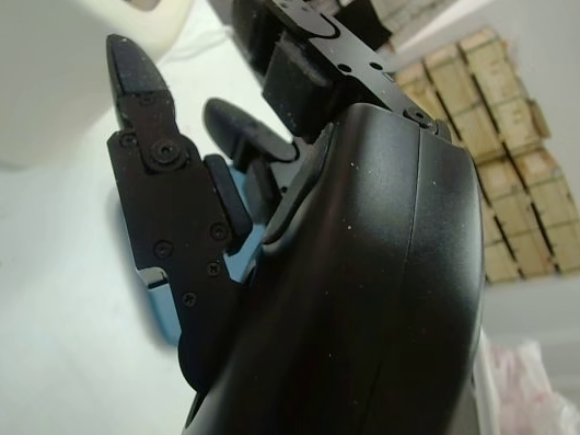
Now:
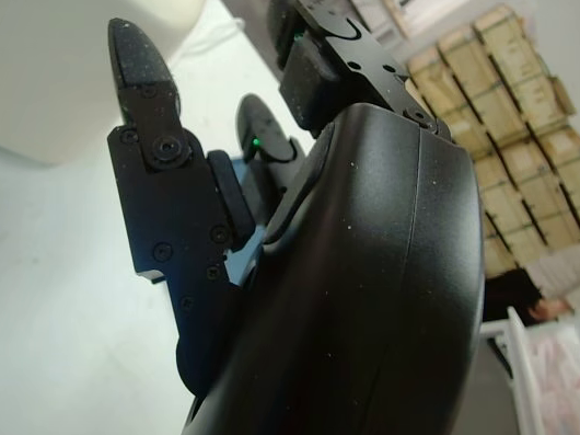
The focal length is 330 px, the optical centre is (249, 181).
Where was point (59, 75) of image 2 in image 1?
[33, 83]
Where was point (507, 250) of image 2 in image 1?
hidden
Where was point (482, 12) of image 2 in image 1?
[467, 33]
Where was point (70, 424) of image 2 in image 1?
[26, 426]
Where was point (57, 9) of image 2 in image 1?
[33, 23]
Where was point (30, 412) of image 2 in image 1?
out of view
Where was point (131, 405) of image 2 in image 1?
[89, 410]
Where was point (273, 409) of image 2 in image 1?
on the gripper
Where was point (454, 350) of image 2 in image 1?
on the gripper
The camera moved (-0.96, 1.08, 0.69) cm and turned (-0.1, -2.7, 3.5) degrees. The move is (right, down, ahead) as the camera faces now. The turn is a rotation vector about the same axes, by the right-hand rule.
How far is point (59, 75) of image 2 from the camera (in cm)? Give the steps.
In image 1: (33, 83)
Lens distortion: small
Without the rotation = (33, 83) rotated by (0.1, 2.7, -3.5) degrees = (49, 98)
Disparity in y = 98 - 75 = 23 px
Pixels from centre = 98 - 181 = -83 px
Depth = (focal length * move down - pixels from centre * move ahead) / disparity = (330 * 1.08 - (-83) * 0.69) / 23 = (356.4 - (-57.27)) / 23 = 413.67 / 23 = 18.0 cm
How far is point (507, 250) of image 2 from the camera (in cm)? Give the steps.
In image 1: hidden, so can't triangulate
Depth: about 300.7 cm
